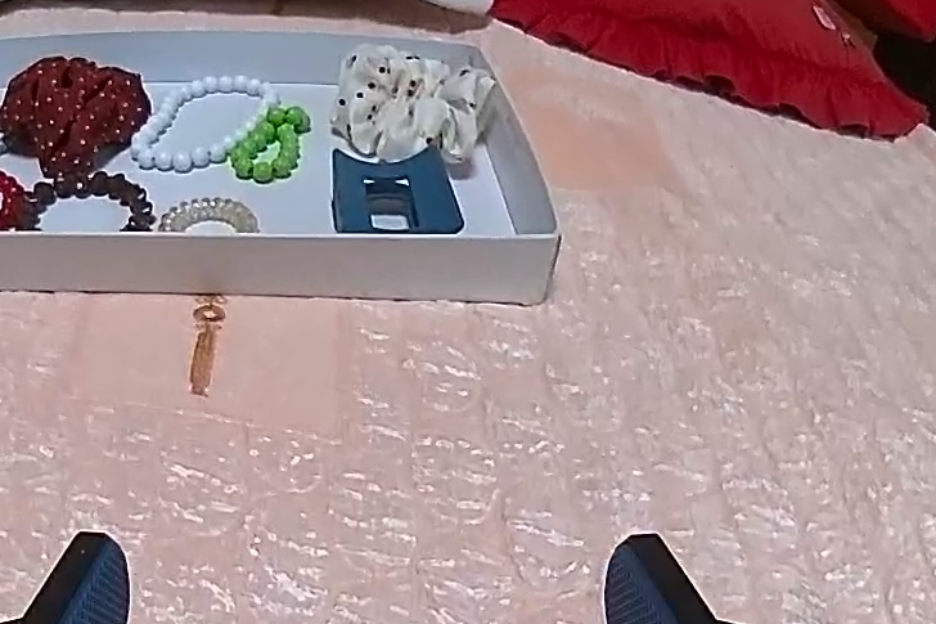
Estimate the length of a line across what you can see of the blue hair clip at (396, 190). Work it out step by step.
True span: about 5.2 cm
Endpoints: (332, 190), (454, 190)
Span in the image = 454 - 332 = 122 px
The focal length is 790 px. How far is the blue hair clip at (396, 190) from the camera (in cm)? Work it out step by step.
Depth = focal length * true span / span in the image = 790 * 5.2 / 122 = 33.7 cm
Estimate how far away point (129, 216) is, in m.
0.350
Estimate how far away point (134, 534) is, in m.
0.228
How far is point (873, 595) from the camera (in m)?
0.220
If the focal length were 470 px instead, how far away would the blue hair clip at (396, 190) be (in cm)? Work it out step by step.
Depth = focal length * true span / span in the image = 470 * 5.2 / 122 = 20.0 cm
